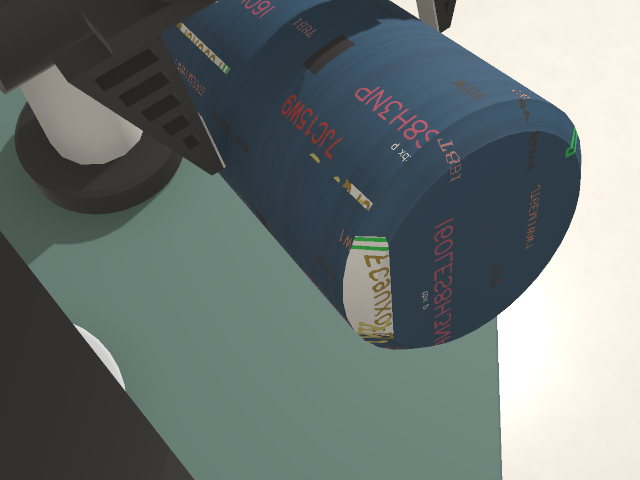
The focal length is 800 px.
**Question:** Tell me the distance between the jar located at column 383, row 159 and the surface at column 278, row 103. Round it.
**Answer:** Roughly 0.04 meters

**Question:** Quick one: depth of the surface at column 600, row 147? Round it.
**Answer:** Roughly 1.78 meters

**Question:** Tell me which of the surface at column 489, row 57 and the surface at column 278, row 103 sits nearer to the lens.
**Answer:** The surface at column 278, row 103

